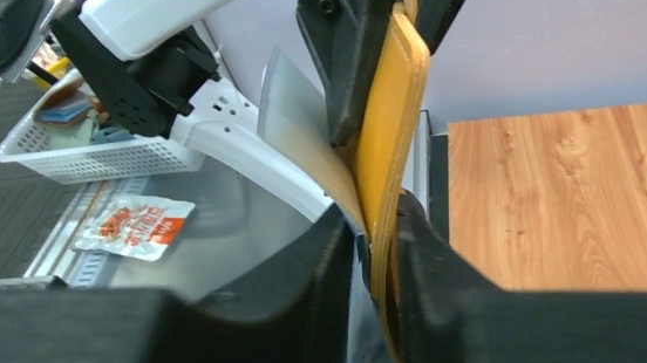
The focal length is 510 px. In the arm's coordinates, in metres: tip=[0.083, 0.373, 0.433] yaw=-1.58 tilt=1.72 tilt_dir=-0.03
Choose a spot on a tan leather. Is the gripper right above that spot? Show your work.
Tan leather: at (393, 98)
Spot straight below the gripper: (377, 206)
Gap right in the image ≈ 0.012 m
Gap up in the image ≈ -0.007 m (as if seen from straight overhead; perspective puts the point's pixel above the landing spot)
Image right, in the arm's axes = (cos(yaw), sin(yaw)) = (cos(-1.58), sin(-1.58)) = (-0.009, -1.000)
Image up, in the arm's axes = (-sin(yaw), cos(yaw)) = (1.000, -0.009)
Move = gap right · image right + gap up · image up = 0.012 · (-0.009, -1.000) + (-0.007) · (1.000, -0.009) = (-0.007, -0.012) m
New position = tip + move = (0.083, 0.373) + (-0.007, -0.012) = (0.076, 0.361) m
Distance to move = √((-0.007)² + (-0.012)²) = 0.014 m
Lined up (within 0.02 m)? 0.014 < 0.02, so yes
